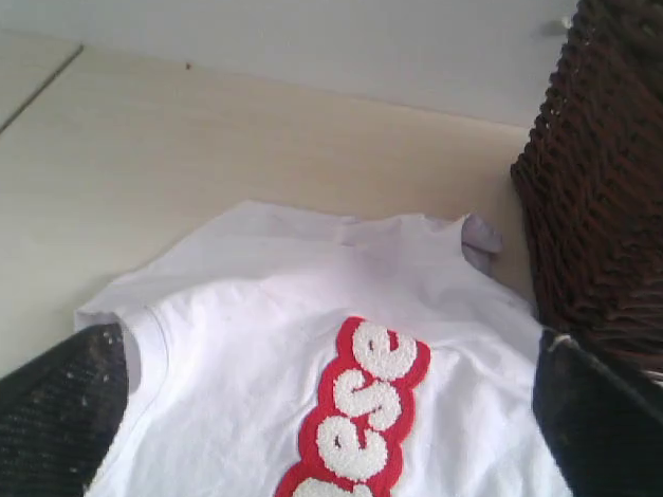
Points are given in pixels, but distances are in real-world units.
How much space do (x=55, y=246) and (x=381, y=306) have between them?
0.263 metres

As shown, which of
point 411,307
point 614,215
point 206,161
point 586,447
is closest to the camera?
point 586,447

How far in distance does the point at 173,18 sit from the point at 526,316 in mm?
473

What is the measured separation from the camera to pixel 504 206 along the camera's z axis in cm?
50.9

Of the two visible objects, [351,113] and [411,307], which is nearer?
[411,307]

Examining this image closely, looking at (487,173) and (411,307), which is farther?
(487,173)

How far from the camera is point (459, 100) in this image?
0.593 meters

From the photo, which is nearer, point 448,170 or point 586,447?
point 586,447

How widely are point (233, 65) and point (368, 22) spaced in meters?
0.168

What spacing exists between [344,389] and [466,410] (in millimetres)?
84

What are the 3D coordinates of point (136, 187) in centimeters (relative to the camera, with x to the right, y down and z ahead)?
(-17.6, -5.5, 47.0)

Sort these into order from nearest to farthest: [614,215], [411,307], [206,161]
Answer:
[614,215]
[411,307]
[206,161]

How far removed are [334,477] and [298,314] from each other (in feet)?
0.380

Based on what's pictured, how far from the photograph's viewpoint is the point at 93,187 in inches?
18.28

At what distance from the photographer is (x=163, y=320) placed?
0.343m

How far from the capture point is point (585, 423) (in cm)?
10.2

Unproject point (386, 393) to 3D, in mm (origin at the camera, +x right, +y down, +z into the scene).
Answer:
(38, 100, 363)

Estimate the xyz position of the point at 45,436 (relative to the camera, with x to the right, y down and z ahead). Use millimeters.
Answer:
(-48, 32, 90)

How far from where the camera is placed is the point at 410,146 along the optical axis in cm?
55.6

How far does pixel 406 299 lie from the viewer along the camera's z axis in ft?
1.362

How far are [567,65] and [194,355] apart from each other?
0.363m

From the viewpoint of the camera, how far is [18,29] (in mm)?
607

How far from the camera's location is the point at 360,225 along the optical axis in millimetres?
452
